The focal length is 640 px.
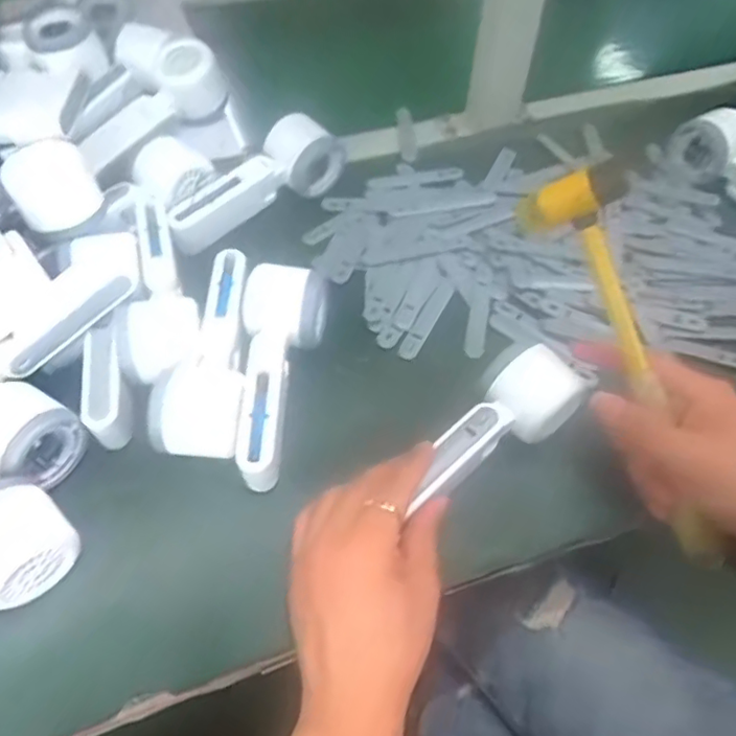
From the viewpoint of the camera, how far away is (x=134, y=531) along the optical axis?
1.354 ft

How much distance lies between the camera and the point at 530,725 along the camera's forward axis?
454mm

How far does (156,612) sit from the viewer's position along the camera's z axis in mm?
410

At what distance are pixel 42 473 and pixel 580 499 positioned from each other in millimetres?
354

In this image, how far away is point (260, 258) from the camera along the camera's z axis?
1.752 ft

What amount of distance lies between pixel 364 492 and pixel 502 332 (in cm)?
21.0

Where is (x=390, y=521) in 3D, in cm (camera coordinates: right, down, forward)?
(1.2, 8.2, 34.1)

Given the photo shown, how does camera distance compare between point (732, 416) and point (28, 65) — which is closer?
point (732, 416)

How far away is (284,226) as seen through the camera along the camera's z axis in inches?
21.54

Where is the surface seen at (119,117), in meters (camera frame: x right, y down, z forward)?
(-0.228, -0.230, 0.583)

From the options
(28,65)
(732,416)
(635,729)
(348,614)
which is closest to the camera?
(348,614)

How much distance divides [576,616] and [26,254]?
0.489m

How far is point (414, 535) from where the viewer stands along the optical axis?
0.367 metres

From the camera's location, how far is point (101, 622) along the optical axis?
400 mm

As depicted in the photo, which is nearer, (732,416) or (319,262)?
(732,416)

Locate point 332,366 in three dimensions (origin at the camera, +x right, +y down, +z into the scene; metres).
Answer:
(-0.026, -0.001, 0.475)

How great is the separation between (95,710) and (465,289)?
396mm

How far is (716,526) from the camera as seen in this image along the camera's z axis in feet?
1.269

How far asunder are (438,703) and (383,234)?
0.388m

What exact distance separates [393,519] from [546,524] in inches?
5.30

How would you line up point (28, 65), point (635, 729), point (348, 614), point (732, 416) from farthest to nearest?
point (28, 65) > point (635, 729) > point (732, 416) > point (348, 614)

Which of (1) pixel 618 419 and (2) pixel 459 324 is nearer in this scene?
(1) pixel 618 419

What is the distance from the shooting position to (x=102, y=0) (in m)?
0.648
